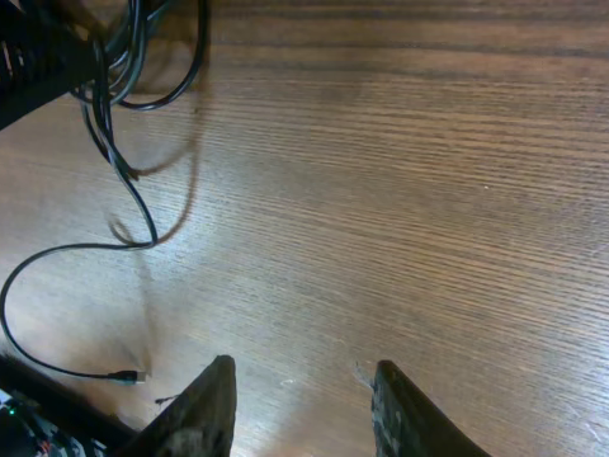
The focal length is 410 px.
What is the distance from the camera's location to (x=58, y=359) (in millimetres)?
406

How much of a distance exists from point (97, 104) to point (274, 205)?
111mm

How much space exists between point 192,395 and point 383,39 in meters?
0.137

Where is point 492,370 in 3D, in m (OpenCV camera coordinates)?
(0.082, 0.062, 0.178)

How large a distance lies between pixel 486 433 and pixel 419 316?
0.065 metres

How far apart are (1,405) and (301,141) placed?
475mm

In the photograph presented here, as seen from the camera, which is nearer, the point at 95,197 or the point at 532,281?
the point at 532,281

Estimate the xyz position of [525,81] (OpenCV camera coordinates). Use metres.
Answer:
(0.074, -0.049, 0.135)

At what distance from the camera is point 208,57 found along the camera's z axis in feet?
0.637

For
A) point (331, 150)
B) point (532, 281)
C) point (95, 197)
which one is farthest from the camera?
point (95, 197)

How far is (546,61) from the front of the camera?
0.130m

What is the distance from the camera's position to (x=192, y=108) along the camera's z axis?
210 millimetres

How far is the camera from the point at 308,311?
0.219 m

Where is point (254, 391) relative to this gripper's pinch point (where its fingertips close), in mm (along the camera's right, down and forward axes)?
(-33, 71, 173)

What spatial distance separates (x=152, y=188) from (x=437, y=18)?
7.06 inches

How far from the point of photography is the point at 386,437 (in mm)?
80

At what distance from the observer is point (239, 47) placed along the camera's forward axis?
18.4cm

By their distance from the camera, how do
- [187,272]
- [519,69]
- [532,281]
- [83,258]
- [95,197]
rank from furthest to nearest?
[83,258] > [95,197] > [187,272] > [532,281] > [519,69]

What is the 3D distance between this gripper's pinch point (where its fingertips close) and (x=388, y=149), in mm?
104

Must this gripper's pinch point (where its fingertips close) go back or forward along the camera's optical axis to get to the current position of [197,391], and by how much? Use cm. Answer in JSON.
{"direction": "back", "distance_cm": 2.1}

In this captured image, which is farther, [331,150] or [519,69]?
[331,150]

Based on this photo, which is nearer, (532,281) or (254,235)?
(532,281)

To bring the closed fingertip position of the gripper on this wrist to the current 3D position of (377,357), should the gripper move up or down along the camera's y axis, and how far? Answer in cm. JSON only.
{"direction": "down", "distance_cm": 3.0}

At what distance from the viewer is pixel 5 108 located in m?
0.161

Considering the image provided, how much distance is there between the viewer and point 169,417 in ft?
0.213

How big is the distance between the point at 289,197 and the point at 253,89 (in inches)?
2.06

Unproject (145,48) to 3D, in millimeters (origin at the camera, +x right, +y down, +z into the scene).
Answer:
(-79, -89, 203)
